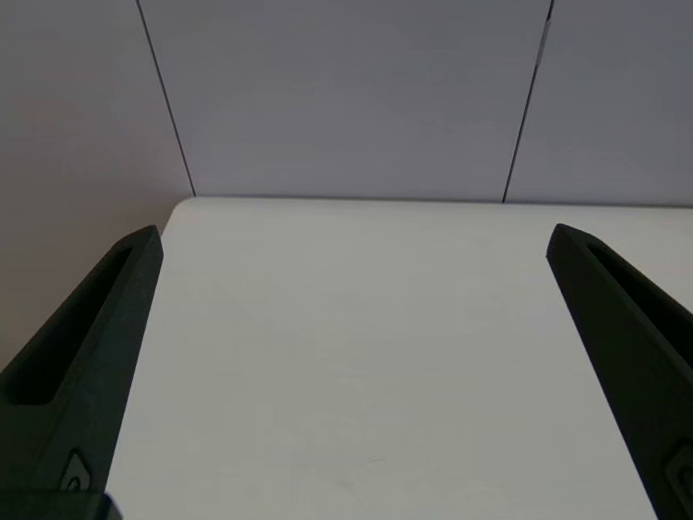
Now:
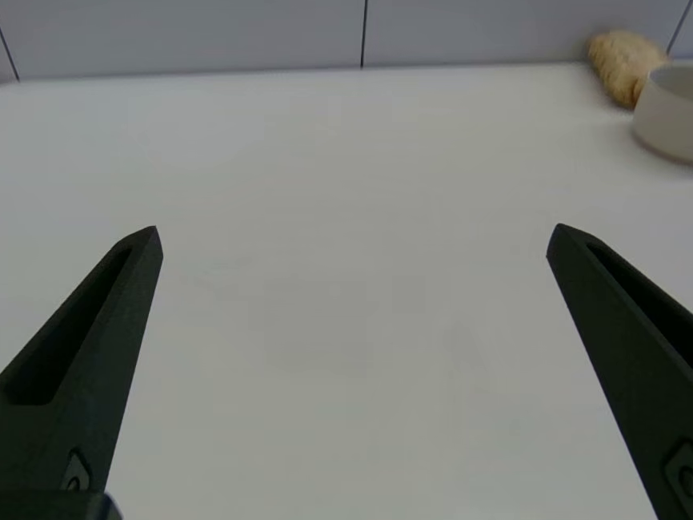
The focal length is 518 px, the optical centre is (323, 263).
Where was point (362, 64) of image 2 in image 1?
[504, 199]
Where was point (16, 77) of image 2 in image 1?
[192, 190]
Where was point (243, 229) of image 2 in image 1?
[378, 416]
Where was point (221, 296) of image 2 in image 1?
[356, 496]
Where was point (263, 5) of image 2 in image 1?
[416, 148]
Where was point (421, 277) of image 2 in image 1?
[531, 507]
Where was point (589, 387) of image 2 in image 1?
out of view
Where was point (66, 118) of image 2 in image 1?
[235, 246]
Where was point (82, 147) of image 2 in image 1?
[248, 288]
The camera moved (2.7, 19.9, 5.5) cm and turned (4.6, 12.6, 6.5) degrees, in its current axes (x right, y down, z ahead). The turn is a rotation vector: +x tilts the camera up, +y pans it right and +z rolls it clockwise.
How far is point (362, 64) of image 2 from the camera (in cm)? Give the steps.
In image 1: (504, 199)
Lens distortion: small
With the camera's turn undone = (504, 199) rotated by (-4.6, -12.6, -6.5) degrees = (377, 230)
Parallax in y = 230 − 64 = 166 px
Pixels from centre = 230 − 263 = -33 px
Depth = (focal length × move down − pixels from centre × move ahead) ÷ parallax = (518 × 19.9 − (-33) × 5.5) ÷ 166 = (10308.2 − (-181.5)) ÷ 166 = 10489.7 ÷ 166 = 63.2 cm
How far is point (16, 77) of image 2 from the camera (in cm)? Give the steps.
In image 1: (192, 190)
Lens distortion: small
With the camera's turn undone = (192, 190) rotated by (-4.6, -12.6, -6.5) degrees = (57, 251)
Parallax in y = 251 − 77 = 174 px
Pixels from centre = 251 − 263 = -12 px
Depth = (focal length × move down − pixels from centre × move ahead) ÷ parallax = (518 × 19.9 − (-12) × 5.5) ÷ 174 = (10308.2 − (-66)) ÷ 174 = 10374.2 ÷ 174 = 59.6 cm
